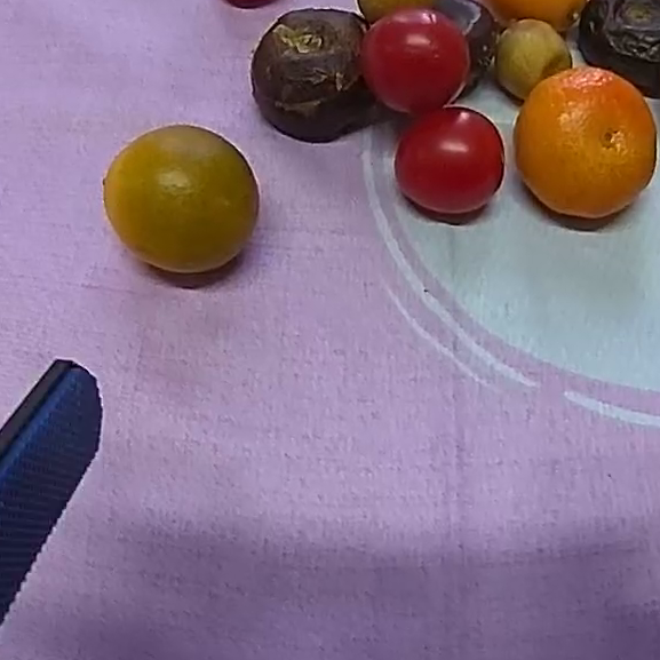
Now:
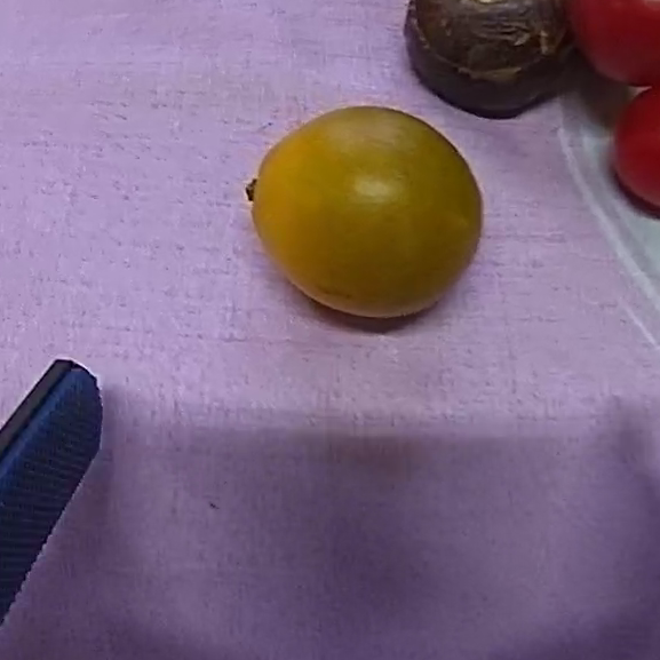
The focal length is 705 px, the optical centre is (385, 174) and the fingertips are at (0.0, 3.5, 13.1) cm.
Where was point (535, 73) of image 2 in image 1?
[339, 107]
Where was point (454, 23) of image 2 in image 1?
[274, 69]
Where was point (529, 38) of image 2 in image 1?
[325, 78]
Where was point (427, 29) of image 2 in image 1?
[259, 75]
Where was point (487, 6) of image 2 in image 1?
[301, 55]
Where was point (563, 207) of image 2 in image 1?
[351, 210]
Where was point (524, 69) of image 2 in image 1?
[323, 102]
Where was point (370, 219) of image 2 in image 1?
[159, 197]
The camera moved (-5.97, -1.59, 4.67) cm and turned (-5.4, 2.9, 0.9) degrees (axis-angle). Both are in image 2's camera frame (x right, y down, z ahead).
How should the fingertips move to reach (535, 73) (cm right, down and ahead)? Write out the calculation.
In image 1: (339, 107)
Lens distortion: small
Corrected for the turn = (339, 107) rotated by (5.4, -2.9, -0.9) degrees = (301, 40)
Shift in x = 301 - 535 = -234 px
Pixels from centre = 301 - 385 = -84 px
Depth = (focal length · move right - pixels from centre · move ahead) / shift = (705 · (-5.97) - (-84) · 4.67) / (-234) = (-4208.85 - (-392.28)) / (-234) = -3816.57 / (-234) = 16.3 cm
Right of the camera = (x - centre x) · depth / focal length = (535 - 385) · 16.3 / 705 = 3.5 cm
Down from the camera = (y - centre y) · depth / focal length = (73 - 174) · 16.3 / 705 = -2.3 cm
From the fingertips = (right, down, depth) - fingertips = (3.5, -2.3, 16.3) - (0.0, 3.5, 13.1) = (3.5, -5.8, 3.2) cm
Between the fingers? no
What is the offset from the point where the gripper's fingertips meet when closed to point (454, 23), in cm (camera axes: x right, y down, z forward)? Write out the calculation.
In image 1: (274, 69)
Lens distortion: small
Corrected for the turn = (274, 69) rotated by (5.4, -2.9, -0.9) degrees = (232, 1)
Shift in x = 232 - 454 = -222 px
Pixels from centre = 232 - 385 = -153 px
Depth = (focal length · move right - pixels from centre · move ahead) / shift = (705 · (-5.97) - (-153) · 4.67) / (-222) = (-4208.85 - (-714.51)) / (-222) = -3494.34 / (-222) = 15.7 cm
Right of the camera = (x - centre x) · depth / focal length = (454 - 385) · 15.7 / 705 = 1.5 cm
Down from the camera = (y - centre y) · depth / focal length = (23 - 174) · 15.7 / 705 = -3.4 cm
From the fingertips = (right, down, depth) - fingertips = (1.5, -3.4, 15.7) - (0.0, 3.5, 13.1) = (1.5, -6.9, 2.6) cm
Between the fingers? no
